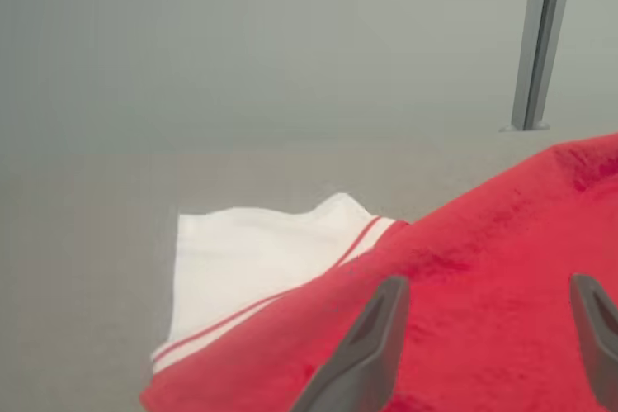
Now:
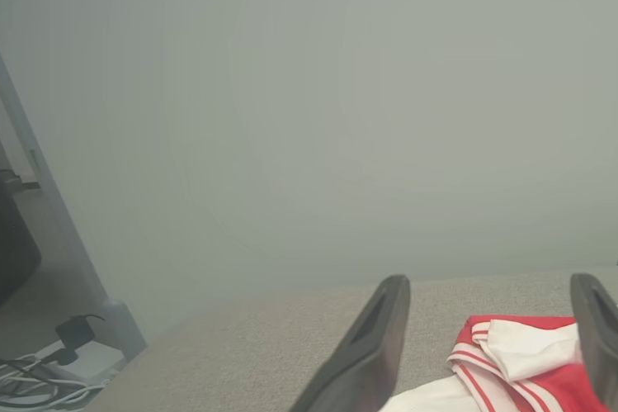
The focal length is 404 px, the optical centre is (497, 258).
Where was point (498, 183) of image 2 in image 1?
[363, 36]
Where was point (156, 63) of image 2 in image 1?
out of view
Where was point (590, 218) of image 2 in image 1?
[468, 84]
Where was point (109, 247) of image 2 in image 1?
out of view
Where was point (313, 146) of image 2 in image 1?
out of view
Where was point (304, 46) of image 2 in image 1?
out of view
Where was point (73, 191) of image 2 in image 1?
out of view
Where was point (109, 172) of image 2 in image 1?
out of view
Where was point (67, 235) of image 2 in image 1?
out of view
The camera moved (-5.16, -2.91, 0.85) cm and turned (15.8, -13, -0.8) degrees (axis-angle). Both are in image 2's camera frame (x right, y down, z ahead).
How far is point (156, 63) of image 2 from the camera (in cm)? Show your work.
In image 1: out of view, so can't triangulate
Depth by eye ≈ 54.0 cm
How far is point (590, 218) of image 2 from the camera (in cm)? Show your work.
In image 1: (468, 84)
Lens distortion: small
Corrected for the turn = (468, 84) rotated by (-15.8, 13, 0.8) degrees = (561, 204)
Disparity in x = 561 − 590 = -29 px
Pixels from centre = 561 − 497 = 64 px
Depth = (focal length × move right − pixels from centre × move ahead) ÷ disparity = (404 × (-5.16) − 64 × 0.85) ÷ (-29) = (-2084.64 − 54.4) ÷ (-29) = -2139.04 ÷ (-29) = 73.8 cm
